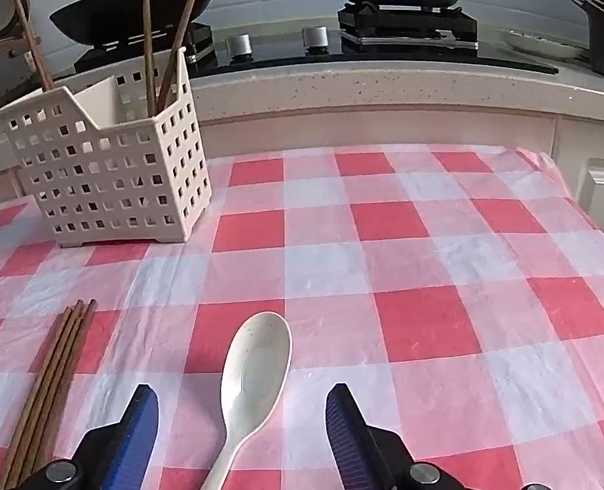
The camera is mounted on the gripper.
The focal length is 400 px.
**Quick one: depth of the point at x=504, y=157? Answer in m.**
Somewhere near 0.432 m.

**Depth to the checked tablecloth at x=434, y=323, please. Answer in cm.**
It's about 22.9 cm away.

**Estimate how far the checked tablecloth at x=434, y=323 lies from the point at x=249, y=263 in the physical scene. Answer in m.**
roughly 0.136 m

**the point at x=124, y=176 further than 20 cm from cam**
Yes.

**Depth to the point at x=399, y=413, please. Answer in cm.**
The depth is 18.1 cm.

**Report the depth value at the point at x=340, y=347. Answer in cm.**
22.0 cm.

